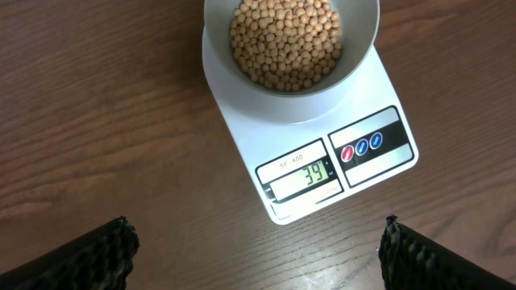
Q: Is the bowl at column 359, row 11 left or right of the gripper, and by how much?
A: 77mm to the right.
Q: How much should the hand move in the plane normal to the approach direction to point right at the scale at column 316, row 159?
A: 52mm to the right, then 46mm down.
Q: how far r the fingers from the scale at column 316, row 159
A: ~156mm.
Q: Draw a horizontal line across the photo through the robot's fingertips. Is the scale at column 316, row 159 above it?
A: Yes.
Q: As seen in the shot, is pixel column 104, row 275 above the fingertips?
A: No.
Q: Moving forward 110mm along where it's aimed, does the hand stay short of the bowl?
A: Yes.
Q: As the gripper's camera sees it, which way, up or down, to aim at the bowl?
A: Up.
